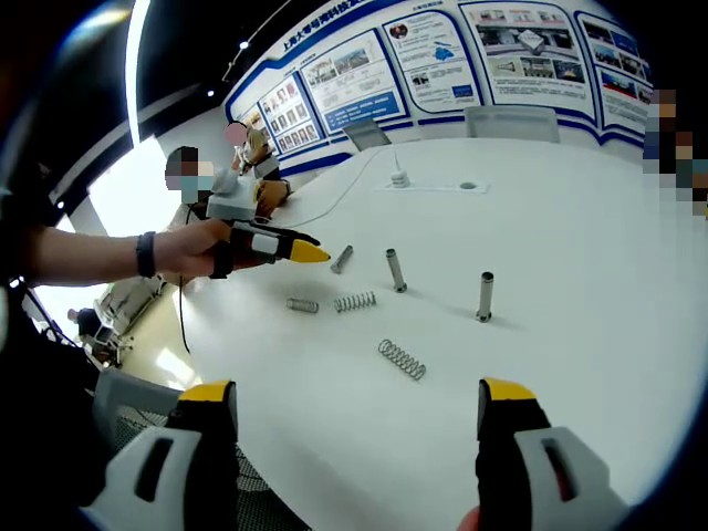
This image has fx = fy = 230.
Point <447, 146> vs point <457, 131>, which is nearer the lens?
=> point <447, 146>
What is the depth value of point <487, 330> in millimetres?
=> approx. 201 mm
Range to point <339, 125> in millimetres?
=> approx. 2377 mm
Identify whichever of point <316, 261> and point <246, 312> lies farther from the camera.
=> point <246, 312>
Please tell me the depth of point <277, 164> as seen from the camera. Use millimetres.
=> approx. 2255 mm
